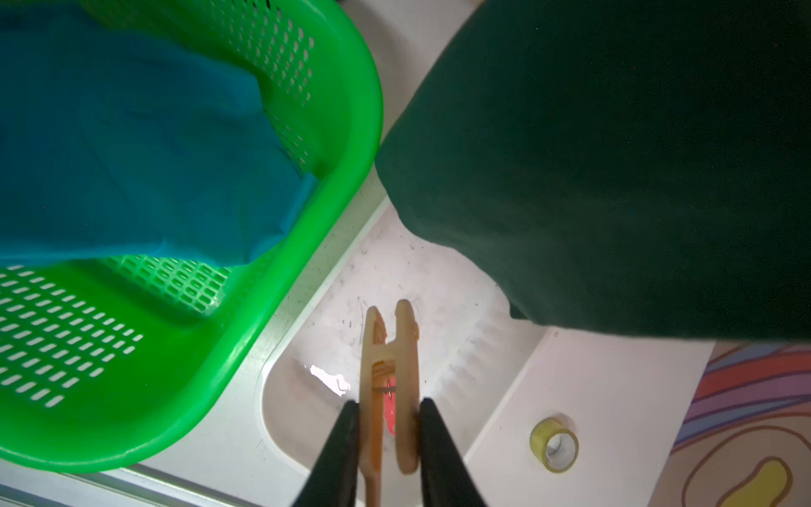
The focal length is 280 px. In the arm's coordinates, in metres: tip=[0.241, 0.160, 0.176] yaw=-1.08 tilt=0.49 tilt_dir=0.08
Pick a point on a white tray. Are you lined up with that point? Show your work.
White tray: pixel (438, 281)
Spot straight below the gripper: (355, 308)
Gap right in the image ≈ 0.080 m
Gap up in the image ≈ 0.022 m
Image right, in the arm's axes = (cos(yaw), sin(yaw)) = (cos(-1.08), sin(-1.08)) = (0.471, -0.882)
Image up, in the arm's axes = (-sin(yaw), cos(yaw)) = (0.882, 0.471)
Move = gap right × image right + gap up × image up = 0.080 × (0.471, -0.882) + 0.022 × (0.882, 0.471) = (0.057, -0.060) m
Goal = tip + move = (0.241, 0.160) + (0.057, -0.060) = (0.298, 0.100) m
Length of the move = √(0.057² + (-0.060)²) = 0.083 m
Lined up (within 0.02 m)? 0.083 ≥ 0.02, so no
